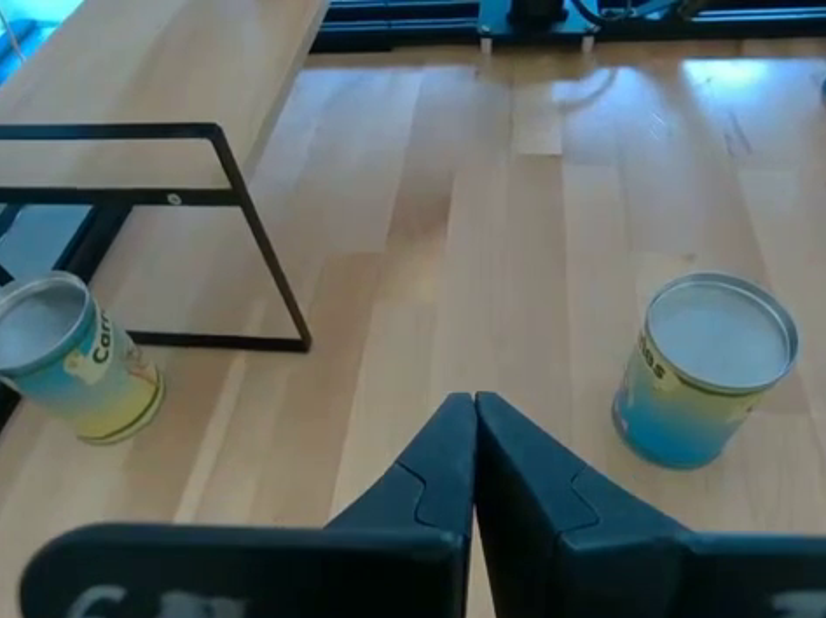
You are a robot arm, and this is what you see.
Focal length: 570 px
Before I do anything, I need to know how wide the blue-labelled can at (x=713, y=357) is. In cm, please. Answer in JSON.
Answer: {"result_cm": 6.1}
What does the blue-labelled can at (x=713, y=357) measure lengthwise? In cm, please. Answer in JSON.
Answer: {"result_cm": 11.0}
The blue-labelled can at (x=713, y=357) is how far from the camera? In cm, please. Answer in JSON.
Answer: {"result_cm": 26.3}
